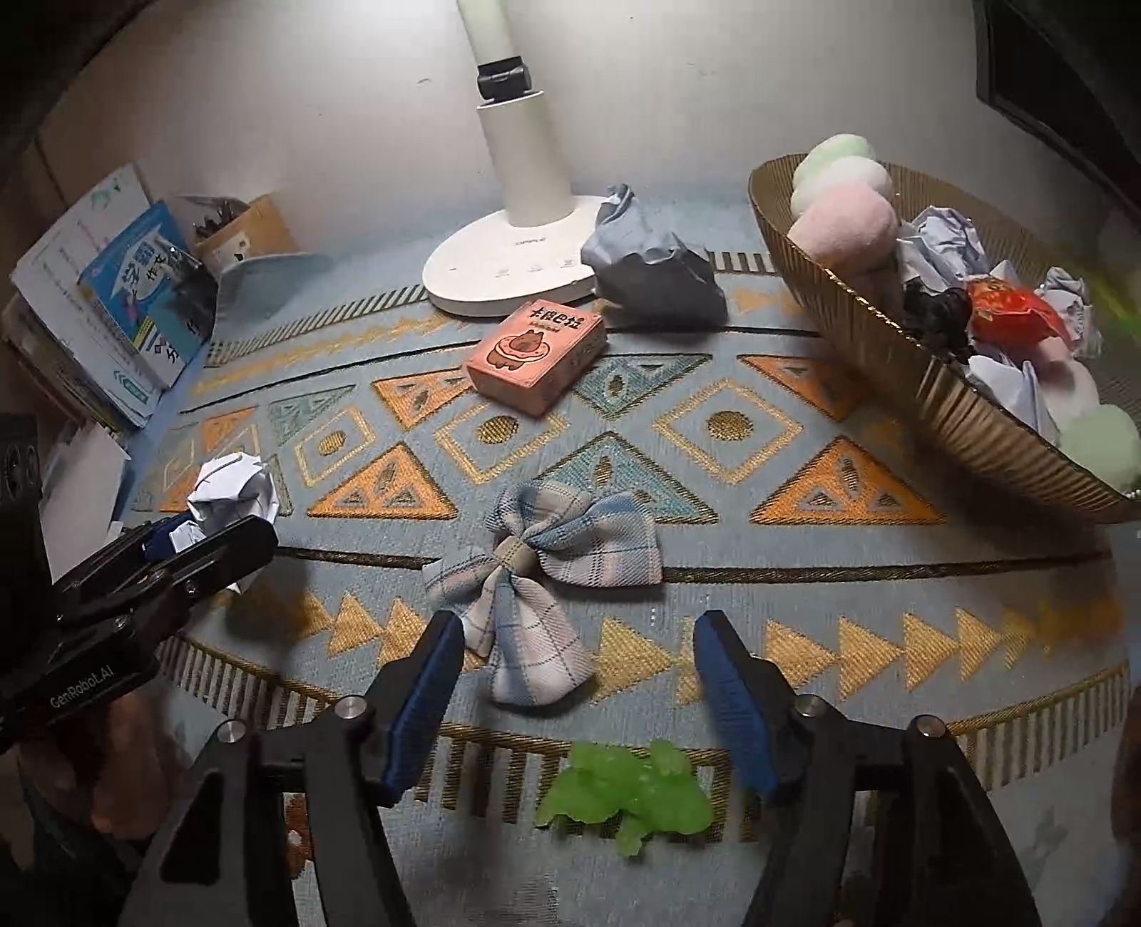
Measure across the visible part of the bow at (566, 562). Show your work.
Actual size ~ 7.8 cm
Endpoints: (475, 652), (635, 496)
Size in the image = sqrt((635 - 475)**2 + (652 - 496)**2) = 223 px
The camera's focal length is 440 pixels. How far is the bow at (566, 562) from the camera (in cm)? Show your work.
Distance from the camera = focal length * actual size / size in the image = 440 * 7.8 / 223 = 15.4 cm
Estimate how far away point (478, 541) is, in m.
0.163
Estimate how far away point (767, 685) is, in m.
0.081
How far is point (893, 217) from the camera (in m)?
0.095
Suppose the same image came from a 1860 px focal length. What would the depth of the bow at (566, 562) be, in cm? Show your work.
Distance from the camera = focal length * actual size / size in the image = 1860 * 7.8 / 223 = 65.1 cm
